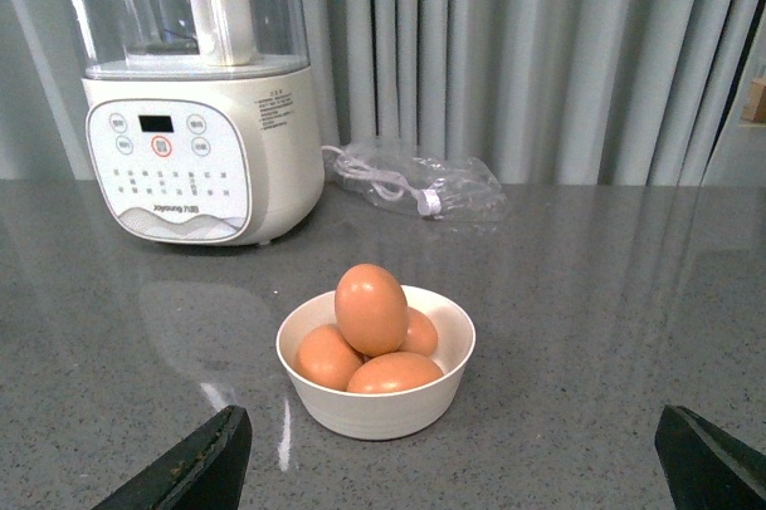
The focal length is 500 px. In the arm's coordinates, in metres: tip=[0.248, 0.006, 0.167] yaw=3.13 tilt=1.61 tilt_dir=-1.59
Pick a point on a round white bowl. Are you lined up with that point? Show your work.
Round white bowl: pixel (356, 415)
Spot straight below the gripper: below the picture
Gap right in the picture ≈ -0.037 m
Gap up in the picture ≈ 0.135 m
Picture right, in the arm's axes = (cos(yaw), sin(yaw)) = (cos(3.13), sin(3.13)) = (-1.000, 0.012)
Picture up, in the arm's axes = (-sin(yaw), cos(yaw)) = (-0.012, -1.000)
Move = gap right · picture right + gap up · picture up = -0.037 · (-1.000, 0.012) + 0.135 · (-0.012, -1.000) = (0.035, -0.135) m
Target = tip + move = (0.248, 0.006) + (0.035, -0.135) = (0.283, -0.129) m
Length of the move = √(0.035² + (-0.135)²) = 0.139 m
Lined up (within 0.02 m)? 0.139 ≥ 0.02, so no
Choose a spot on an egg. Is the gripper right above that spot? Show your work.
Egg: pixel (370, 298)
Spot straight below the gripper: below the picture
Gap right in the picture ≈ -0.028 m
Gap up in the picture ≈ 0.173 m
Picture right, in the arm's axes = (cos(yaw), sin(yaw)) = (cos(3.13), sin(3.13)) = (-1.000, 0.012)
Picture up, in the arm's axes = (-sin(yaw), cos(yaw)) = (-0.012, -1.000)
Move = gap right · picture right + gap up · picture up = -0.028 · (-1.000, 0.012) + 0.173 · (-0.012, -1.000) = (0.026, -0.173) m
Target = tip + move = (0.248, 0.006) + (0.026, -0.173) = (0.274, -0.167) m
Length of the move = √(0.026² + (-0.173)²) = 0.175 m
Lined up (within 0.02 m)? 0.175 ≥ 0.02, so no
